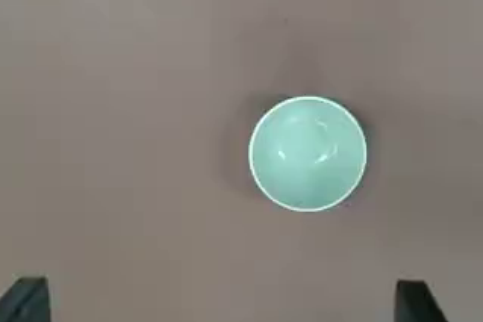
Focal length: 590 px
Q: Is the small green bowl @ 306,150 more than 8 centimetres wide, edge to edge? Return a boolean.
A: true
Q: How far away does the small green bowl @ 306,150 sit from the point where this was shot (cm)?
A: roughly 64.3 centimetres
